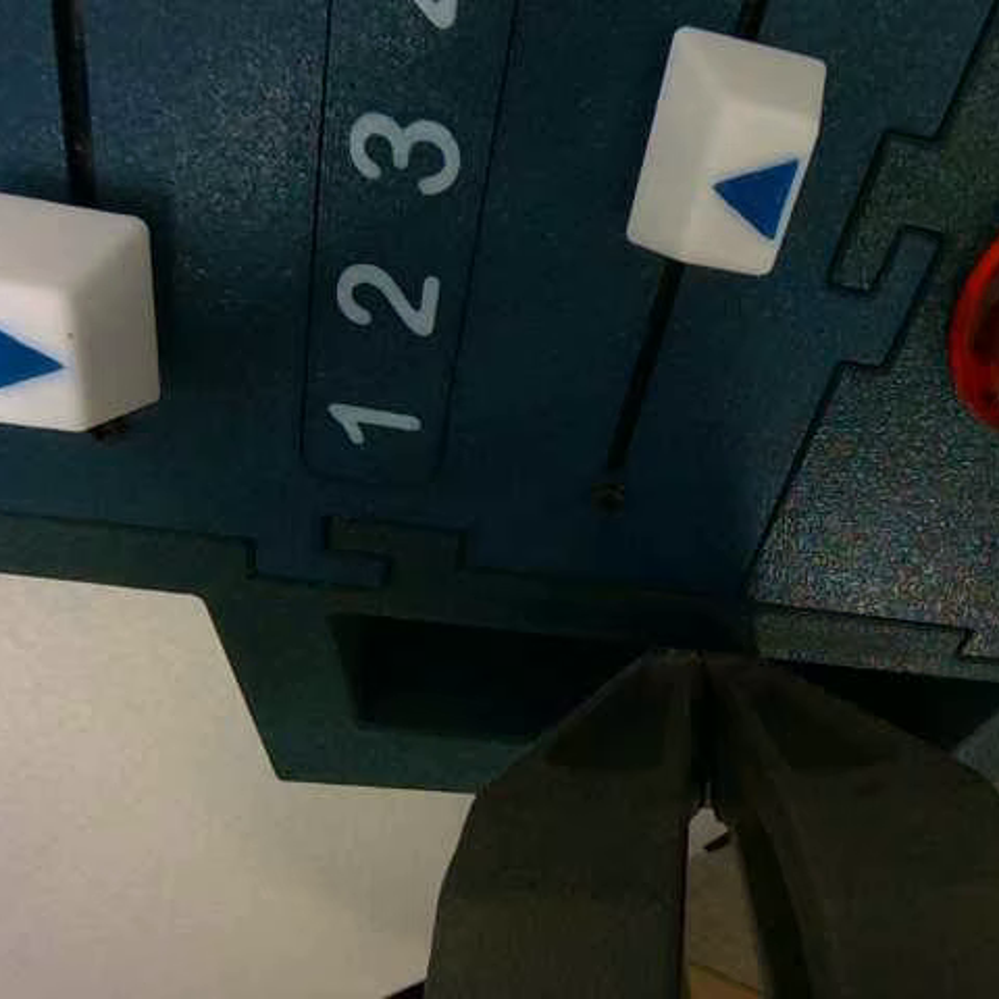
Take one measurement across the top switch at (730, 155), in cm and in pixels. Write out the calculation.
True size ~ 1.3 cm
Endpoints: (649, 135), (805, 174)
Apparent size = sqrt((805 - 649)**2 + (174 - 135)**2) = 161 px
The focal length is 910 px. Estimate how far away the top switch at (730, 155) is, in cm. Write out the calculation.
Distance from the camera = focal length * true size / apparent size = 910 * 1.3 / 161 = 7.3 cm
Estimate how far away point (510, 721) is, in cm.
13.5
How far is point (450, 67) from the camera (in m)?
0.071
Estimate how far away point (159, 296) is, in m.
0.081
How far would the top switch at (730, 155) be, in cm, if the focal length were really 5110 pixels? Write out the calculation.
Distance from the camera = focal length * true size / apparent size = 5110 * 1.3 / 161 = 41.3 cm
